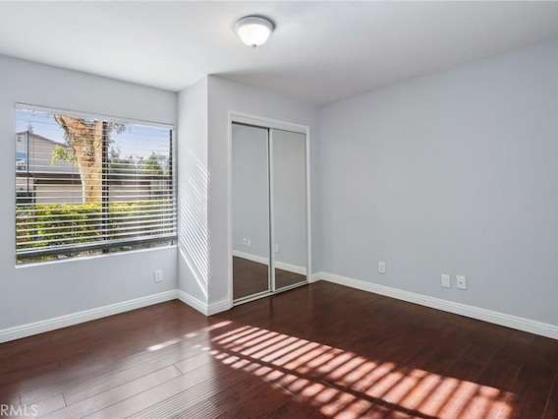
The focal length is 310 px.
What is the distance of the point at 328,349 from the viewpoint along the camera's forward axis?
2552 millimetres

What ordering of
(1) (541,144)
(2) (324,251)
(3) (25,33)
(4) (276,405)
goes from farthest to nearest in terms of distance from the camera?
(2) (324,251) > (1) (541,144) > (3) (25,33) > (4) (276,405)

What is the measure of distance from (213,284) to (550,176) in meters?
3.25

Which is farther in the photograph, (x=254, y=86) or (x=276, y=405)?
(x=254, y=86)

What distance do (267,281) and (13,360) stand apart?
253cm

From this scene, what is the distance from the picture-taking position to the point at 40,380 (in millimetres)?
2090

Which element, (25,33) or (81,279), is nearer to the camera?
(25,33)

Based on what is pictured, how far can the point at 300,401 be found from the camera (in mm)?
1914

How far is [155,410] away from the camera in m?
1.81

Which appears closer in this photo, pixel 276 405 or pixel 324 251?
pixel 276 405

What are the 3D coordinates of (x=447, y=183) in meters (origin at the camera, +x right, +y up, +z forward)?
(1.75, 0.27, 3.30)

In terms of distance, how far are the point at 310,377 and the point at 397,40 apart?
2.73 metres

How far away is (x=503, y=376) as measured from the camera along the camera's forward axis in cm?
221

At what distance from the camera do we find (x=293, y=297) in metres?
3.84

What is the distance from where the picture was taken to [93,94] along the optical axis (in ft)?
10.3

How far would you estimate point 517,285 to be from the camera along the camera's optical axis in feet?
9.51

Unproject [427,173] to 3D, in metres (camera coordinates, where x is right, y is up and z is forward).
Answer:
(1.62, 0.39, 3.45)

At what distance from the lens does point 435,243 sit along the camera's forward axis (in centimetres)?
341

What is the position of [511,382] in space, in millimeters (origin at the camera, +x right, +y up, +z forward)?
(1551, -1155, 2140)

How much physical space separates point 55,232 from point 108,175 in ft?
2.50

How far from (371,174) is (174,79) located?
8.45ft

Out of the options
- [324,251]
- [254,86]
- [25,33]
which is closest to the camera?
[25,33]

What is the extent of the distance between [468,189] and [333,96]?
1972mm
